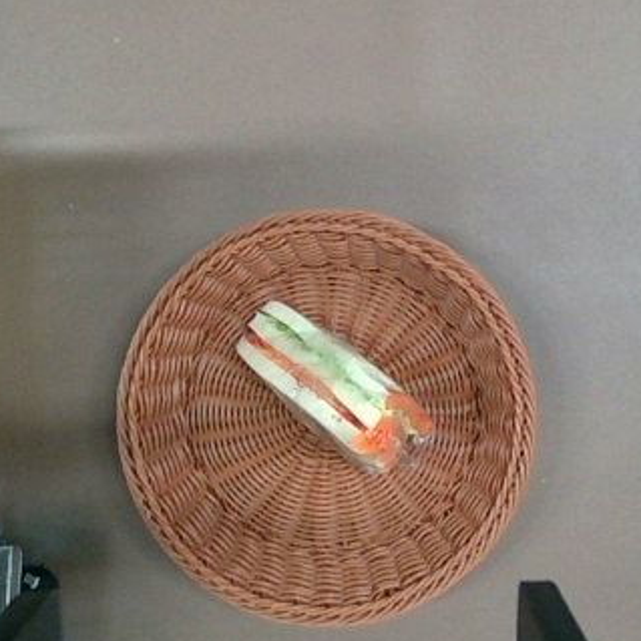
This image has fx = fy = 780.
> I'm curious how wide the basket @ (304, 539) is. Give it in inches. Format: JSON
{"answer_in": 11}
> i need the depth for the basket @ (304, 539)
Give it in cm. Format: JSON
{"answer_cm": 59}
